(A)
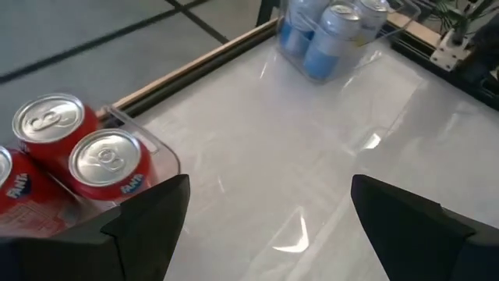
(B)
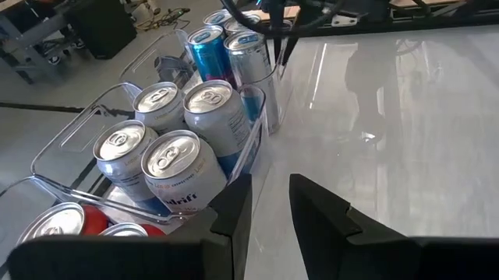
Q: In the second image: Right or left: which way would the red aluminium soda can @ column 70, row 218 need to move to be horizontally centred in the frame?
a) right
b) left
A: a) right
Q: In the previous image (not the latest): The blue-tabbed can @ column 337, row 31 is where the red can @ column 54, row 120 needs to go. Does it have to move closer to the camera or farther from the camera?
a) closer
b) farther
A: b) farther
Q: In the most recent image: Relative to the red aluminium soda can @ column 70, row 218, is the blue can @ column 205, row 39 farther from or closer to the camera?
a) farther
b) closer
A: a) farther
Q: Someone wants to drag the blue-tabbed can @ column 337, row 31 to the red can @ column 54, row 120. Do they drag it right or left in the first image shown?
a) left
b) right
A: a) left
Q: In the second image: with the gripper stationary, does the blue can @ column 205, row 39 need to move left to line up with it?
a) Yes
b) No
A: b) No
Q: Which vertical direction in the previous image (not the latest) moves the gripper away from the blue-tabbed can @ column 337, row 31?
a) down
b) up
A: a) down
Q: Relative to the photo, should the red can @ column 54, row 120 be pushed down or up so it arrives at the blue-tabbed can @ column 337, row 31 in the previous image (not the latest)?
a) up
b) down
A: a) up
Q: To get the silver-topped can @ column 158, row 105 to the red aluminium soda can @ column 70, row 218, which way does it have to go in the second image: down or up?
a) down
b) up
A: a) down
